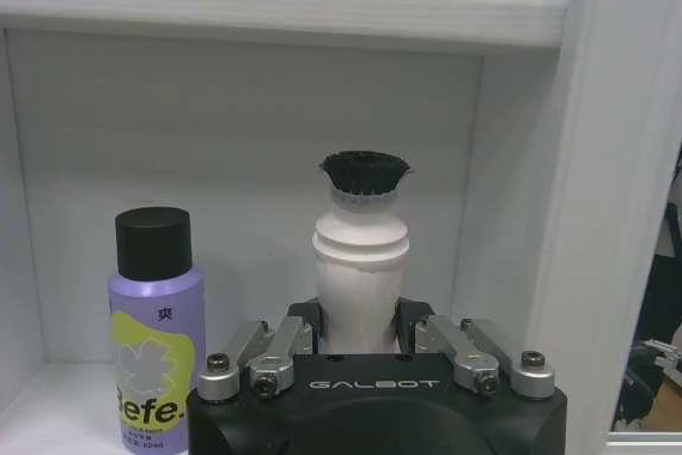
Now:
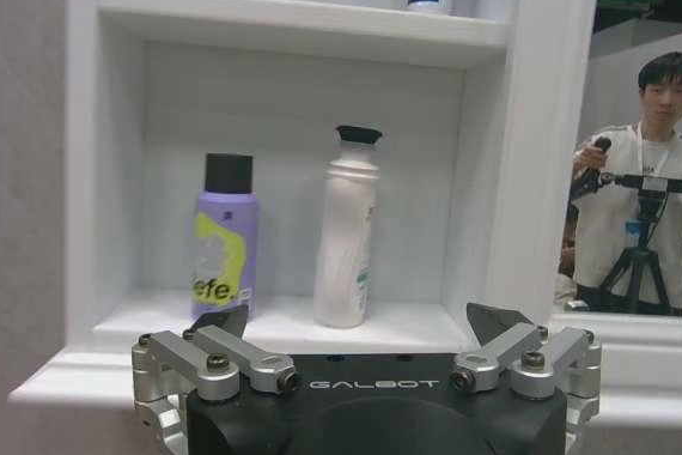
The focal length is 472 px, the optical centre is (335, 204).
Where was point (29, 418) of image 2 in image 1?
out of view
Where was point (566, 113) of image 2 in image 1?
[660, 161]
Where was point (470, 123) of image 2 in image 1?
[492, 145]
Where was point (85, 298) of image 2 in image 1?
out of view
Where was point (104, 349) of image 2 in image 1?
out of view
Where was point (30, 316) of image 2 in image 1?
out of view
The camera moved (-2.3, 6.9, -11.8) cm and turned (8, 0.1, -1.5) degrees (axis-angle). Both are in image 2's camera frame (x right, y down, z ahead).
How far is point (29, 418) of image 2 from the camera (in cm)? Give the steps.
Match in image 1: out of view, so can't triangulate
Depth by eye ≈ 42.1 cm
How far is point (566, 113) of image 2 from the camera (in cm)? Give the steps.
Match in image 1: (660, 161)
Lens distortion: small
Corrected for the turn = (660, 161) rotated by (-8, -0.1, 1.5) degrees = (658, 236)
Disparity in y = 236 − 113 = 123 px
Pixels from centre = 236 − 204 = 32 px
Depth = (focal length × move down − pixels from centre × move ahead) / disparity = (472 × 6.9 − 32 × (-11.8)) / 123 = (3256.8 − (-377.6)) / 123 = 3634.4 / 123 = 29.5 cm
